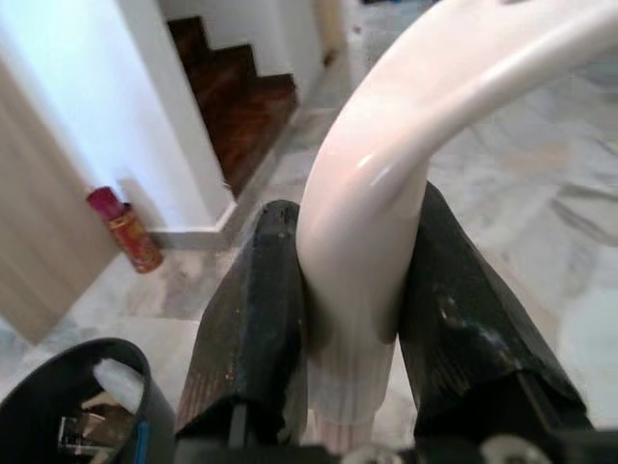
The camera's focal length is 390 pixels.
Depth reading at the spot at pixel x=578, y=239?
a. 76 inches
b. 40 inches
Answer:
b. 40 inches
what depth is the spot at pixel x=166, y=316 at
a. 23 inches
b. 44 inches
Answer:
b. 44 inches
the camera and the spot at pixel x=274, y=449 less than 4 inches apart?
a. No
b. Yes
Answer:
b. Yes
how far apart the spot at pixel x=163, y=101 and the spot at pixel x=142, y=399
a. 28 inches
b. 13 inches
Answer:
a. 28 inches
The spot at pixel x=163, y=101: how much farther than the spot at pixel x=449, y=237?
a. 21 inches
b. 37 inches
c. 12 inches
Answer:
b. 37 inches
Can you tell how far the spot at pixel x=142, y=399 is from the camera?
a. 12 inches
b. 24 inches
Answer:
b. 24 inches
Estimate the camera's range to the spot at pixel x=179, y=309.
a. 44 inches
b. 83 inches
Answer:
a. 44 inches
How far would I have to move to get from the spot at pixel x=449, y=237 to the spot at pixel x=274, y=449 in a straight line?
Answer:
2 inches
